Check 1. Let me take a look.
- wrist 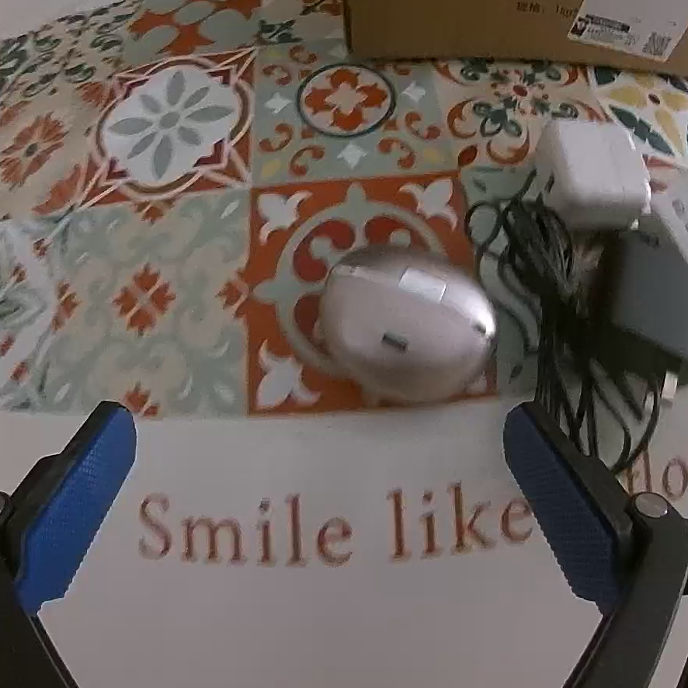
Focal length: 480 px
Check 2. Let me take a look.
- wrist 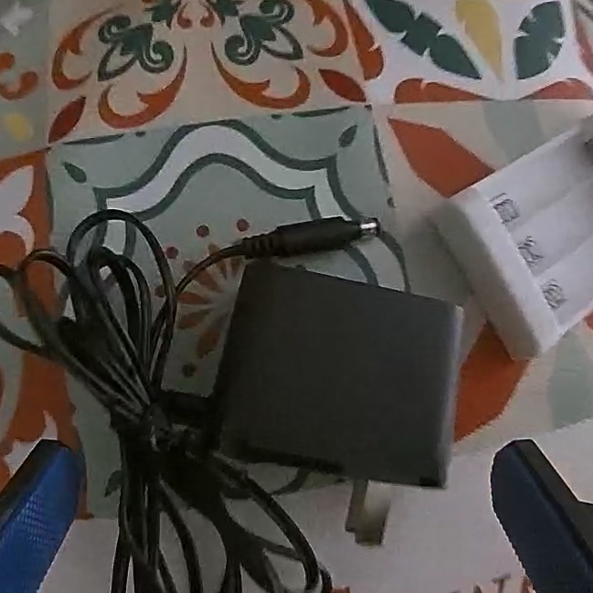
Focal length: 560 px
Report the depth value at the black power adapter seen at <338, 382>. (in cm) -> around 11.4 cm
